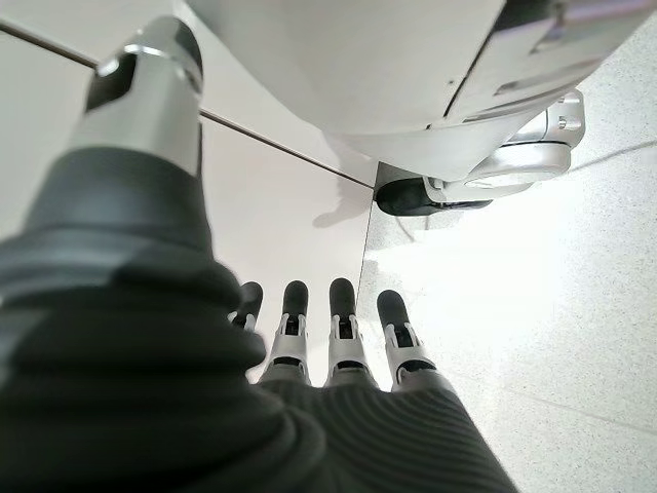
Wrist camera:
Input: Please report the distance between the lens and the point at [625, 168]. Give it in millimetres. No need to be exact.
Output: 455mm.
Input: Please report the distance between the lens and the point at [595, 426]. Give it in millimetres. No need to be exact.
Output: 459mm.
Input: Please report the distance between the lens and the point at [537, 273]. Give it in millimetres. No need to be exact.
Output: 498mm.
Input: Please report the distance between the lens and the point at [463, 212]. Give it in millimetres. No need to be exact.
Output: 543mm.
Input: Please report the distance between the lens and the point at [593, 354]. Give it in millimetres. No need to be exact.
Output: 463mm.
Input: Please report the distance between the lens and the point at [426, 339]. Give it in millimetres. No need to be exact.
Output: 566mm.
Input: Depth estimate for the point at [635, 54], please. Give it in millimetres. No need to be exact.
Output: 453mm.
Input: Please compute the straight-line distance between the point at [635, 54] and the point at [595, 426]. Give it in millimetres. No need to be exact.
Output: 519mm.
